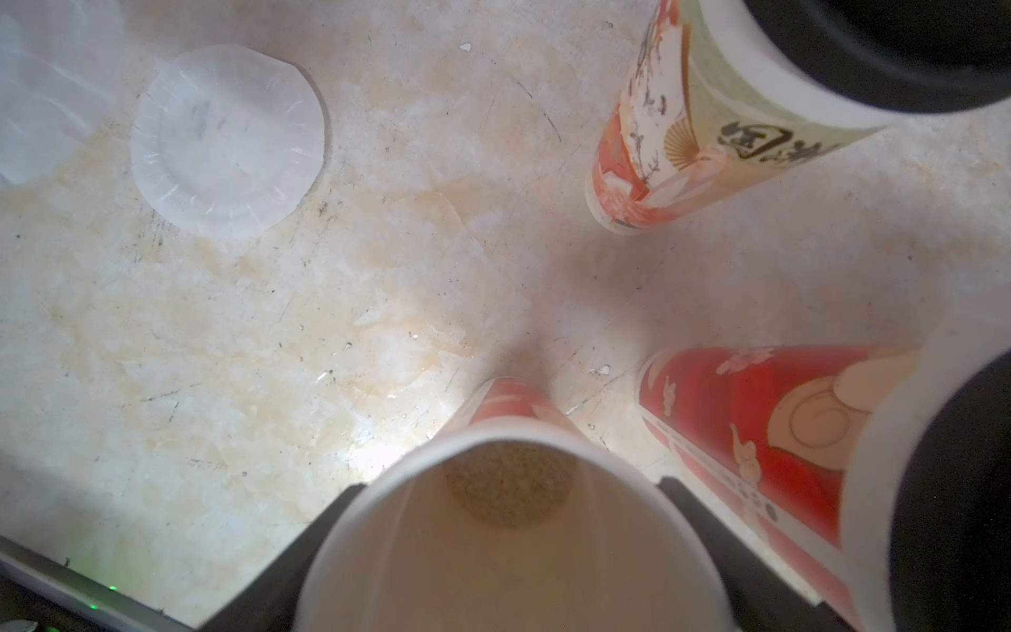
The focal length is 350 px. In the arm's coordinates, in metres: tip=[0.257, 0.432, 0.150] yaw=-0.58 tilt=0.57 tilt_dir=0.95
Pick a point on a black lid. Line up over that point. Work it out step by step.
Black lid: at (907, 56)
Where the gripper would land: (505, 417)
Offset right in the picture ≈ 0.073 m
Offset up in the picture ≈ 0.092 m
Picture right, in the arm's axes = (cos(yaw), sin(yaw)) = (cos(-0.58), sin(-0.58)) = (0.836, -0.548)
Picture up, in the arm's axes = (-sin(yaw), cos(yaw)) = (0.548, 0.836)
Move = offset right · picture right + offset up · picture up = 0.073 · (0.836, -0.548) + 0.092 · (0.548, 0.836) = (0.111, 0.037) m
New position = tip + move = (0.257, 0.432) + (0.111, 0.037) = (0.368, 0.469) m
Length of the move = √(0.111² + 0.037²) = 0.117 m
Lined up already (within 0.02 m)? 0.117 ≥ 0.02, so no
